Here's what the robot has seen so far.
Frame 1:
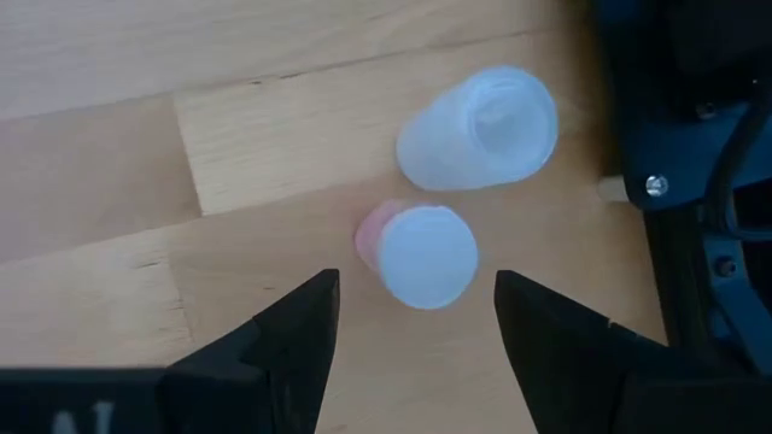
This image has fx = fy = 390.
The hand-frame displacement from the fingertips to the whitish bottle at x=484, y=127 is 1.5 centimeters right, 4.1 centimeters up and 1.0 centimeters forward.
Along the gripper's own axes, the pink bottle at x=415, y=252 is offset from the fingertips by 0.3 centimeters left, 1.2 centimeters up and 0.6 centimeters back.
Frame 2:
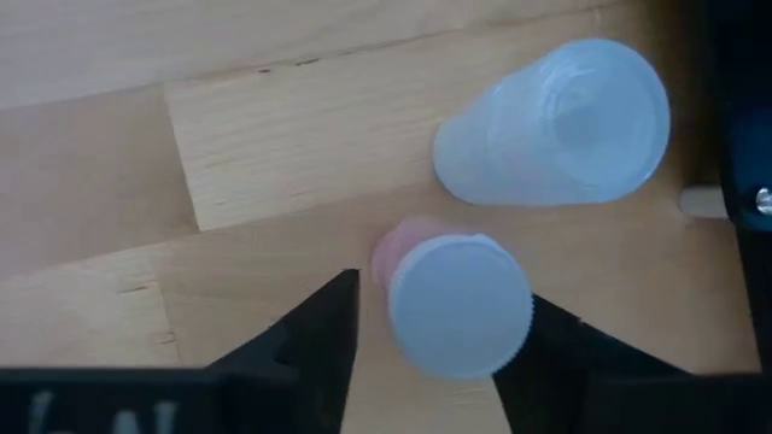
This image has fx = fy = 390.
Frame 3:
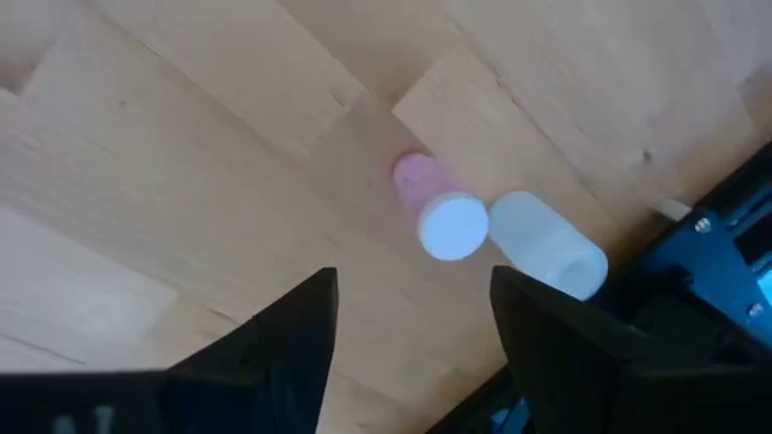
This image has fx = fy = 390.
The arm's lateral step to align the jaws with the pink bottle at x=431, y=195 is 0.7 centimeters right.
